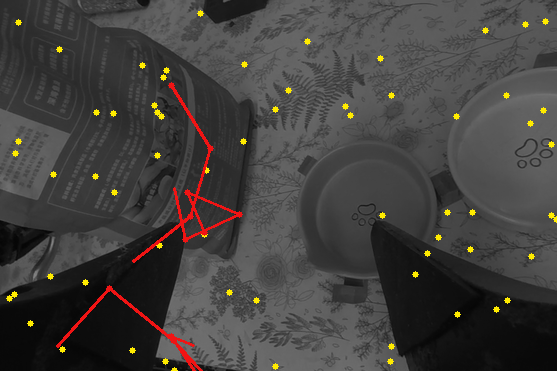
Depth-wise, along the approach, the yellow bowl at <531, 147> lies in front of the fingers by 0.12 m.
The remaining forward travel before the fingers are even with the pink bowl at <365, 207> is 0.12 m.
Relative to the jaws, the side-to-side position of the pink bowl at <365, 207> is 0.09 m right.
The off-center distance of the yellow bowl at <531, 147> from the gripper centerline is 0.21 m right.
